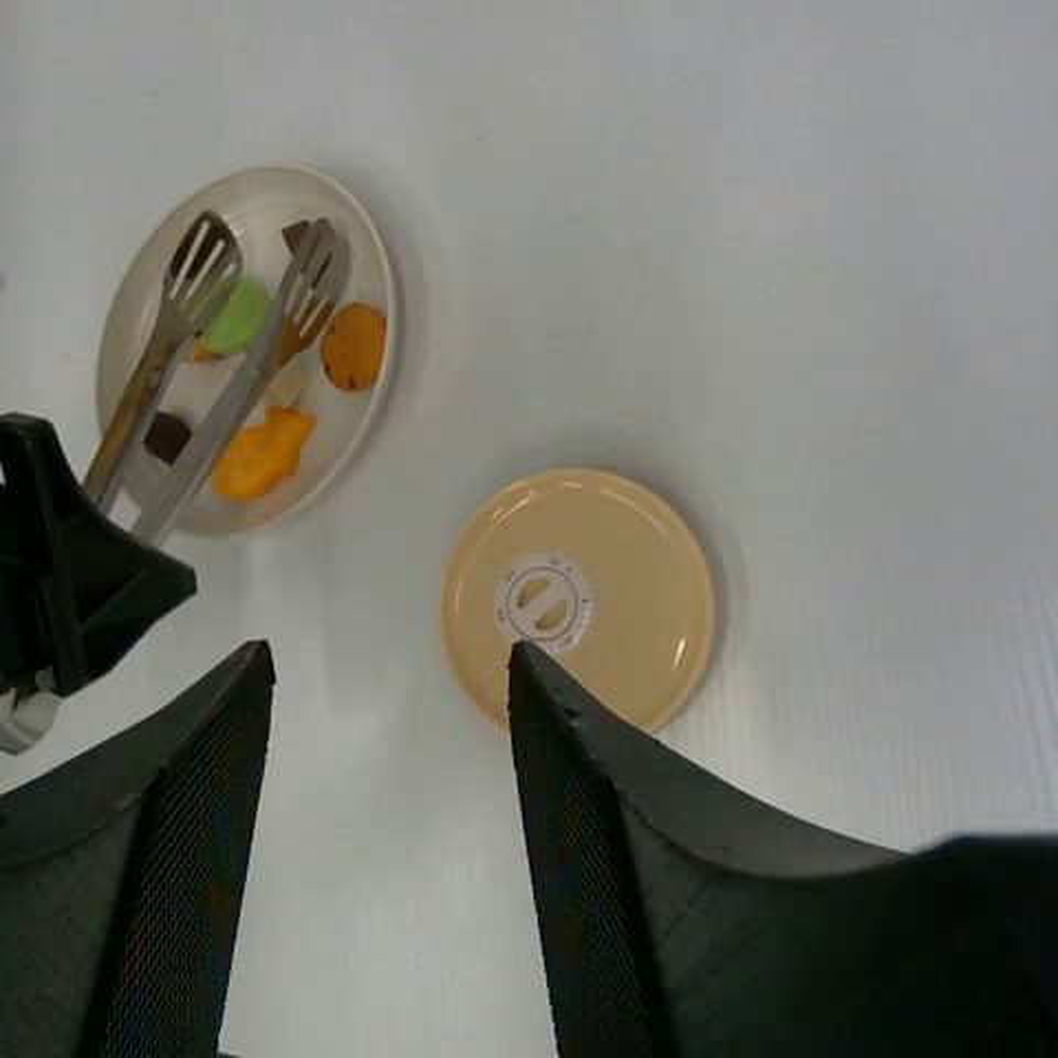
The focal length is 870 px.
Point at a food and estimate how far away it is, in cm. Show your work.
Location: (353, 340)
Endpoints: (352, 303), (352, 391)
Span in the image = 391 - 303 = 88 px
Real span ≈ 4.4 cm
Distance from the camera = focal length · real span / span in the image = 870 · 4.4 / 88 = 43.5 cm
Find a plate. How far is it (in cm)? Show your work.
Location: (578, 563)
Endpoints: (444, 595), (713, 603)
Span in the image = √((713 - 444)² + (603 - 595)²) = 269 px
Real span ≈ 11.2 cm
Distance from the camera = focal length · real span / span in the image = 870 · 11.2 / 269 = 36.2 cm
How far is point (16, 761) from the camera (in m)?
0.526
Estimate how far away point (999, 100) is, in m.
0.306
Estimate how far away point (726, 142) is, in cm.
35.3
